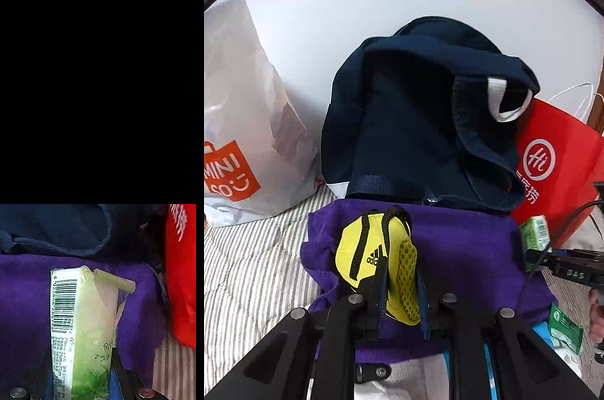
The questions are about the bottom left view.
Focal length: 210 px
1. Which is at less depth: the point at (134, 223) or the point at (32, 276)?
The point at (134, 223).
2. Please tell me the depth of the green tissue pack located at (85, 334) as seen from the camera.
0.093 metres.
3. Does the point at (122, 325) or the point at (184, 298) sit farther from the camera?
The point at (122, 325).
4. Which one is farther, camera-wise: the point at (93, 350) or the point at (121, 209)?
The point at (121, 209).
